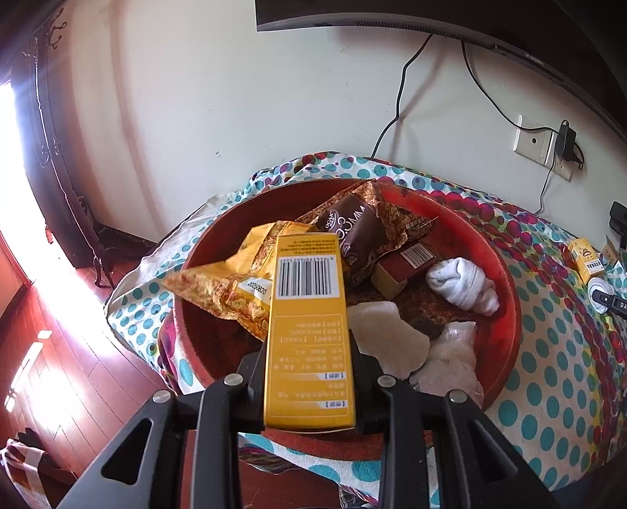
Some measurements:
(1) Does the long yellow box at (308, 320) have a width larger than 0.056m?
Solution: no
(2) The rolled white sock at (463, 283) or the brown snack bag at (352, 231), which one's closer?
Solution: Closer: the rolled white sock
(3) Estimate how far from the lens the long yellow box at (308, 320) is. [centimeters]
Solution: 8.6cm or so.
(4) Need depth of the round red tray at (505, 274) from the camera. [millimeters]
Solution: Roughly 182mm from the viewpoint.
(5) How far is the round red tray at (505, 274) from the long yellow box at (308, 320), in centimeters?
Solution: approx 21.9cm
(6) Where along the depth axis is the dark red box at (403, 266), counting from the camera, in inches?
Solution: 8.1in or so.
